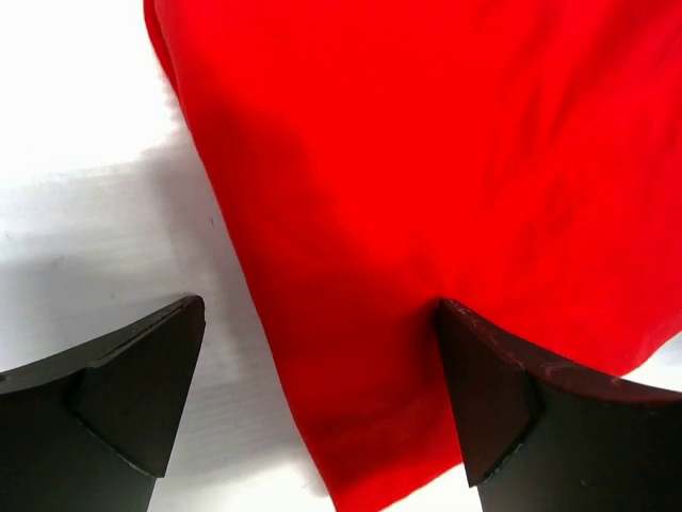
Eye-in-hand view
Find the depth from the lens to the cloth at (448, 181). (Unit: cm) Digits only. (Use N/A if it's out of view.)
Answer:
14.7
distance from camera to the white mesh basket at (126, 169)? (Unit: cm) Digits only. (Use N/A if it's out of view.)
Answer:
N/A
